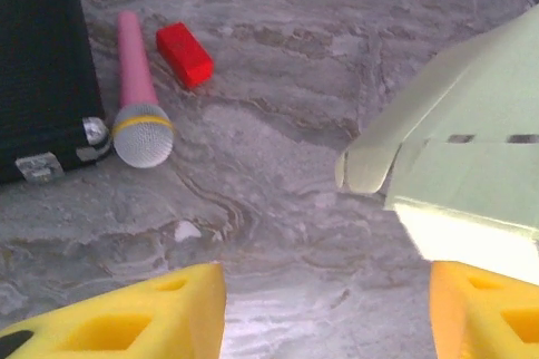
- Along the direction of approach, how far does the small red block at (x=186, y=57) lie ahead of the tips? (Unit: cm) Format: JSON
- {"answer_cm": 35.0}
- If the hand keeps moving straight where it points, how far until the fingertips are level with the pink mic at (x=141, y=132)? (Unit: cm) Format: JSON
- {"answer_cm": 25.5}
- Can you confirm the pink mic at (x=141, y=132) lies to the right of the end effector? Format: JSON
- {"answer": false}
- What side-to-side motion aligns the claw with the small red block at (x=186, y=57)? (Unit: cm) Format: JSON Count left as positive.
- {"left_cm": 13.8}
